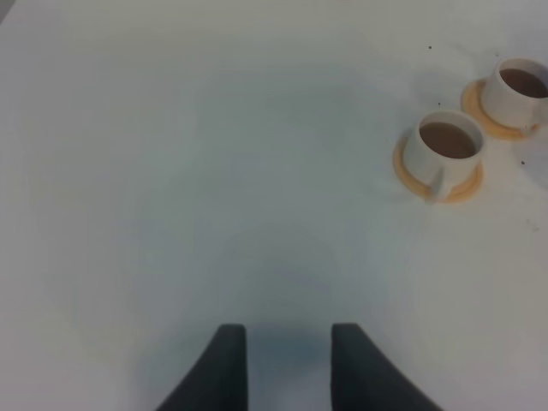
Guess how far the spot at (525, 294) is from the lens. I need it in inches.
16.8 in
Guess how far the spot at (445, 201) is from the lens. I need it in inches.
19.0 in
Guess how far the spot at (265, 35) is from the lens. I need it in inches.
24.9 in
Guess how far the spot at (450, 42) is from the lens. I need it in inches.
25.0 in
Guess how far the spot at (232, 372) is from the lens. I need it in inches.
3.8 in
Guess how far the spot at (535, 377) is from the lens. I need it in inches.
15.0 in
